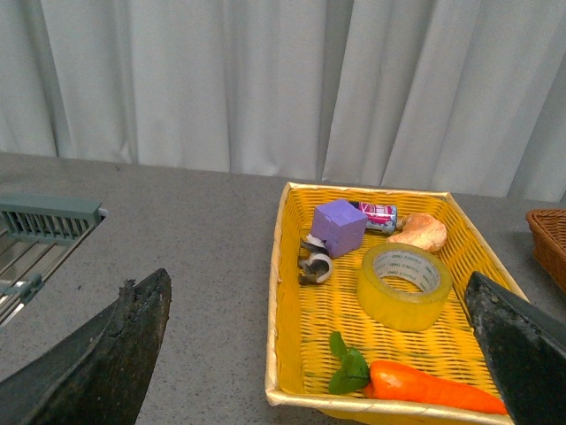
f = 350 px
If we only count the gripper's forward direction, how far is the yellow tray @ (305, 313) from the fingertips in metres? Use a full sentence.
Moving straight along its axis, the tool tip reaches the level of the yellow tray after 0.240 m.
does the gripper need to shift left to line up with the tape
True or false?
false
Up or down from the gripper's aim in the wrist cam: how far to the yellow tray in metres? Use a full sentence.
Measured in the wrist cam image, the yellow tray's vertical distance from the end effector's aim line is 0.255 m down.
Distance the end effector must still advance to draw level with the tape in metres? Use a full sentence.
Counting only the direction the gripper points, the tape is ahead of the jaw tips by 0.221 m.
